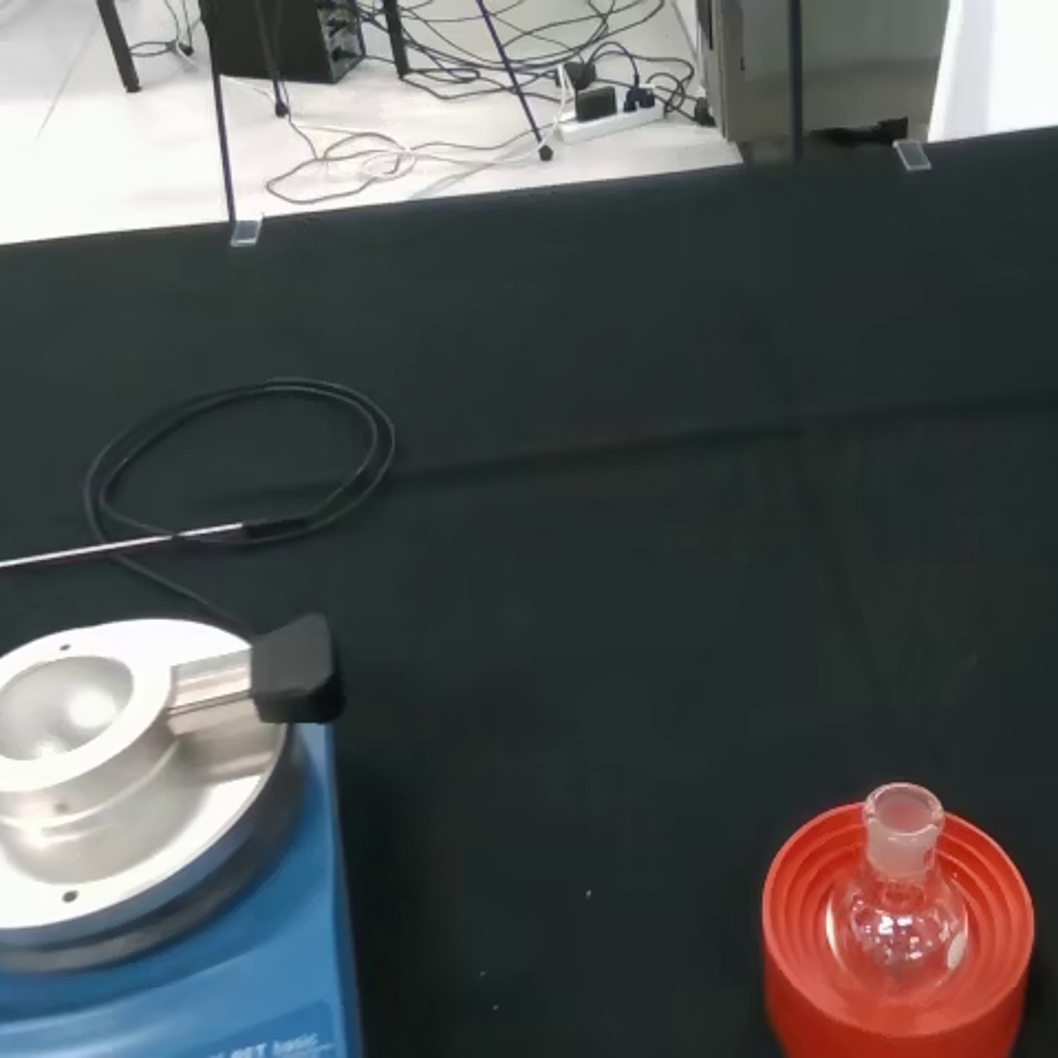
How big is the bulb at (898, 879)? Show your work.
Real size ≈ 7.1 cm
Edge pixels: (898, 785), (898, 992)
Size in pixels = 992 - 785 = 207 px
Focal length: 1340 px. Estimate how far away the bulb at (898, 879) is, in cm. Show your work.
Distance from the camera = focal length × real size / size in pixels = 1340 × 7.1 / 207 = 46.0 cm
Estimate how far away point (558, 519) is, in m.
0.721
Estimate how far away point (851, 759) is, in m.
0.588
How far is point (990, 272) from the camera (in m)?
0.890
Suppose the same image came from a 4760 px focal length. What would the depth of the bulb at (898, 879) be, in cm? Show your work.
Distance from the camera = focal length × real size / size in pixels = 4760 × 7.1 / 207 = 163.3 cm
